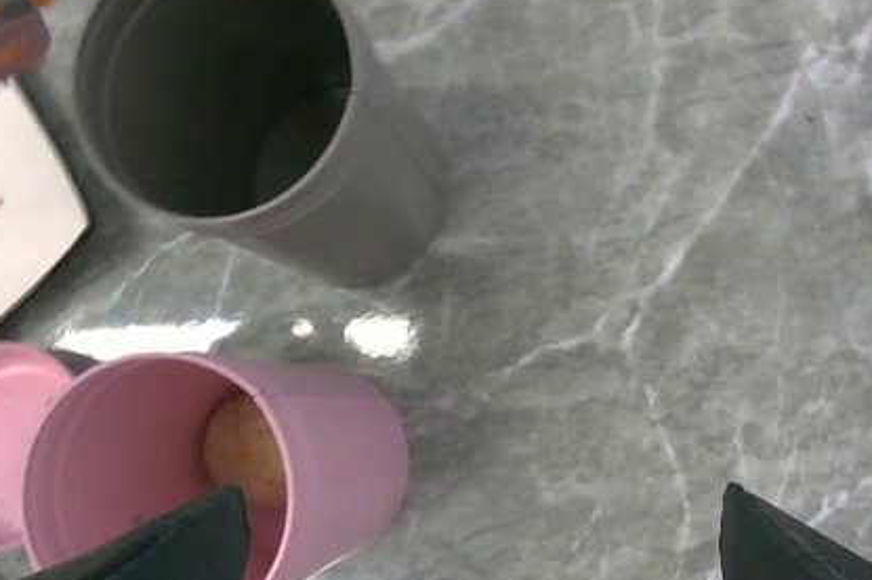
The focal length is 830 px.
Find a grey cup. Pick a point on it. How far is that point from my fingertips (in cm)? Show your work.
Where the fingertips would meet: at (478, 507), depth ≈ 14.9 cm
Grey cup: at (242, 106), depth ≈ 39.1 cm
Forward = object depth − fingertip depth = 39.1 − 14.9 = 24.2 cm
Right of the fingertips ≈ -12.1 cm
Down from the fingertips ≈ -16.1 cm
Straight-line distance = √(forward² + right² + down²) = √(24.2² + (-12.1)² + (-16.1)²) = 31.5 cm
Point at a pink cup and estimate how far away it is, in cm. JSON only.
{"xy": [116, 457], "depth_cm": 34.3}
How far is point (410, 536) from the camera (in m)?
0.435
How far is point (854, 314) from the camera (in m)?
0.406
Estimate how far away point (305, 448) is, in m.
0.294
